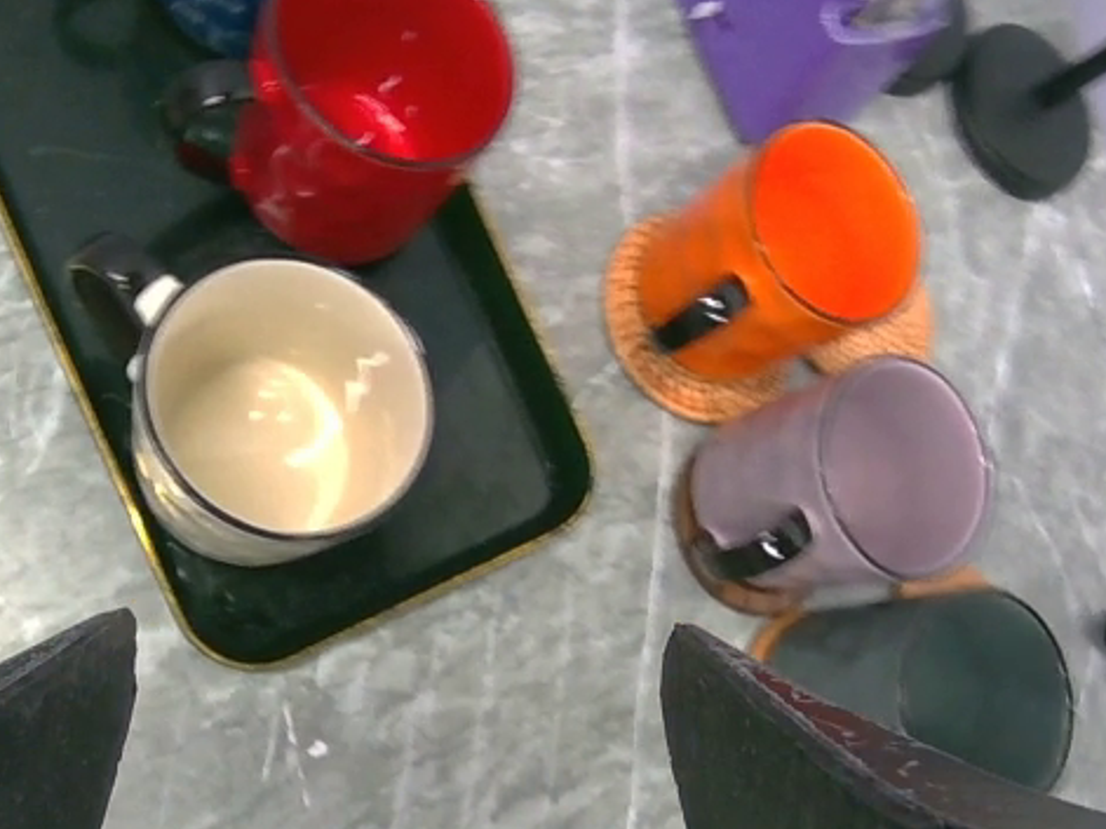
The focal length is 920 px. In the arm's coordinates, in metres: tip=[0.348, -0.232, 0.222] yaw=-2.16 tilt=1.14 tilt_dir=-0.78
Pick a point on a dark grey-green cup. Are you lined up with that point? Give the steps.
Dark grey-green cup: pixel (961, 670)
Going straight down, the gripper lands at: (204, 688)
Offset right in the picture: about 0.277 m
Offset up in the picture: about 0.012 m
Picture right, in the arm's axes = (cos(yaw), sin(yaw)) = (cos(-2.16), sin(-2.16)) = (-0.556, -0.831)
Picture up, in the arm's axes = (-sin(yaw), cos(yaw)) = (0.831, -0.556)
Move = offset right * picture right + offset up * picture up = 0.277 * (-0.556, -0.831) + 0.012 * (0.831, -0.556) = (-0.144, -0.237) m
Goal = tip + move = (0.348, -0.232) + (-0.144, -0.237) = (0.204, -0.469) m
Length of the move = sqrt((-0.144)^2 + (-0.237)^2) = 0.277 m
Lined up (within 0.02 m)? 0.277 >= 0.02, so no
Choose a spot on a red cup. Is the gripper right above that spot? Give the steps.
Red cup: pixel (376, 78)
Going straight down, the gripper lands at: (204, 688)
Offset right in the picture: about 0.042 m
Offset up in the picture: about 0.235 m
Picture right, in the arm's axes = (cos(yaw), sin(yaw)) = (cos(-2.16), sin(-2.16)) = (-0.556, -0.831)
Picture up, in the arm's axes = (-sin(yaw), cos(yaw)) = (0.831, -0.556)
Move = offset right * picture right + offset up * picture up = 0.042 * (-0.556, -0.831) + 0.235 * (0.831, -0.556) = (0.172, -0.166) m
Goal = tip + move = (0.348, -0.232) + (0.172, -0.166) = (0.520, -0.398) m
Length of the move = sqrt(0.172^2 + (-0.166)^2) = 0.239 m
Lined up (within 0.02 m)? 0.239 >= 0.02, so no
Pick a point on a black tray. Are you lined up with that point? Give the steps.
Black tray: pixel (52, 52)
Going straight down, the gripper lands at: (204, 688)
Offset right in the picture: about -0.077 m
Offset up in the picture: about 0.239 m
Picture right, in the arm's axes = (cos(yaw), sin(yaw)) = (cos(-2.16), sin(-2.16)) = (-0.556, -0.831)
Picture up, in the arm's axes = (-sin(yaw), cos(yaw)) = (0.831, -0.556)
Move = offset right * picture right + offset up * picture up = -0.077 * (-0.556, -0.831) + 0.239 * (0.831, -0.556) = (0.241, -0.069) m
Goal = tip + move = (0.348, -0.232) + (0.241, -0.069) = (0.589, -0.301) m
Length of the move = sqrt(0.241^2 + (-0.069)^2) = 0.251 m
Lined up (within 0.02 m)? 0.251 >= 0.02, so no
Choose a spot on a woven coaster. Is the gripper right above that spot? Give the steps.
Woven coaster: pixel (700, 400)
Going straight down, the gripper lands at: (204, 688)
Offset right in the picture: about 0.218 m
Offset up in the picture: about 0.141 m
Picture right, in the arm's axes = (cos(yaw), sin(yaw)) = (cos(-2.16), sin(-2.16)) = (-0.556, -0.831)
Picture up, in the arm's axes = (-sin(yaw), cos(yaw)) = (0.831, -0.556)
Move = offset right * picture right + offset up * picture up = 0.218 * (-0.556, -0.831) + 0.141 * (0.831, -0.556) = (-0.004, -0.260) m
Goal = tip + move = (0.348, -0.232) + (-0.004, -0.260) = (0.344, -0.492) m
Length of the move = sqrt((-0.004)^2 + (-0.260)^2) = 0.260 m
Lined up (within 0.02 m)? 0.260 >= 0.02, so no
